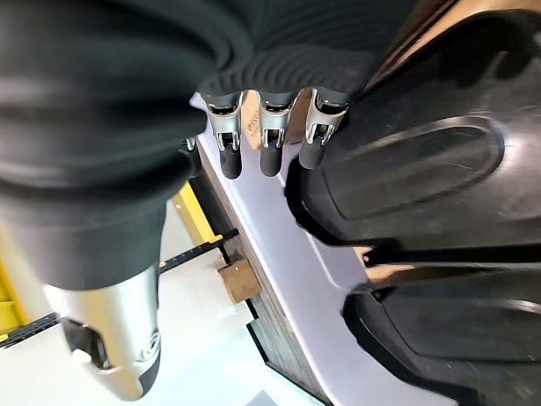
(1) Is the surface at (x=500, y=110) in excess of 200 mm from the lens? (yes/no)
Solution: No.
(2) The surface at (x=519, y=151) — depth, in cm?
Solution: Around 14.4 cm.
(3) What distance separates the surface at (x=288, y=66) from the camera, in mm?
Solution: Around 78 mm.
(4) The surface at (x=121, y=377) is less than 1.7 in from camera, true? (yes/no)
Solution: No.
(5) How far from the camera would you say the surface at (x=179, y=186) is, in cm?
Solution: Around 6.5 cm.
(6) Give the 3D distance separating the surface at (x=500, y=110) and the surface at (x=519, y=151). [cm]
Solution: Around 2.2 cm.
